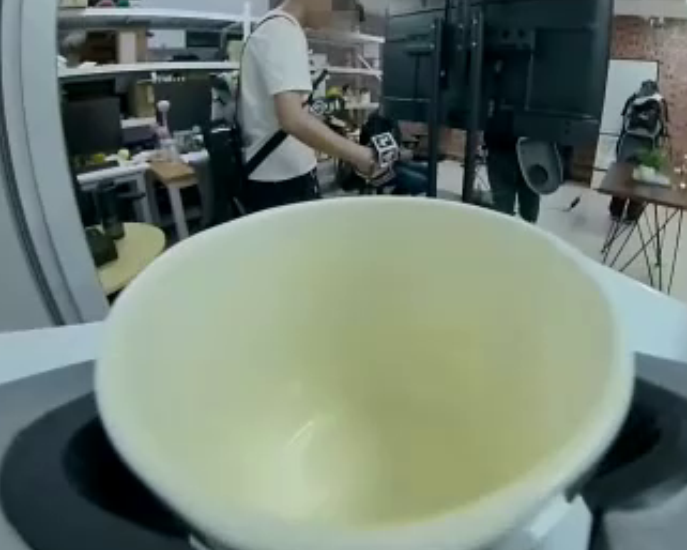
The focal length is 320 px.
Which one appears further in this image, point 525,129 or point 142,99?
point 142,99

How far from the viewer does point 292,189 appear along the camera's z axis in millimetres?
1176

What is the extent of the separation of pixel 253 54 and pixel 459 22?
86.1 cm

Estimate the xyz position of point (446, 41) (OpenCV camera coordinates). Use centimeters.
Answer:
(42.5, -102.5, 112.7)

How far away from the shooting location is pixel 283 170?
3.617ft

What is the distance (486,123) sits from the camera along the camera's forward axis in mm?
1197

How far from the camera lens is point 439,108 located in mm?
1285

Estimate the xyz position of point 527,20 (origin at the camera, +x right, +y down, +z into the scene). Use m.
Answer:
(0.690, -0.970, 0.852)

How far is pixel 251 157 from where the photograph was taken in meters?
1.086

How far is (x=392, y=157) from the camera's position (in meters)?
1.033

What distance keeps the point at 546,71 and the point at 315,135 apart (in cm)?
93.0

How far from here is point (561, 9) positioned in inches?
29.01

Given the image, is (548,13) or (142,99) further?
(142,99)

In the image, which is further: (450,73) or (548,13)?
(450,73)

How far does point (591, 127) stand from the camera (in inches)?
34.27

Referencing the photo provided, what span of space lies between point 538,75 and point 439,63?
45.6cm

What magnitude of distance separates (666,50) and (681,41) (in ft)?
0.783
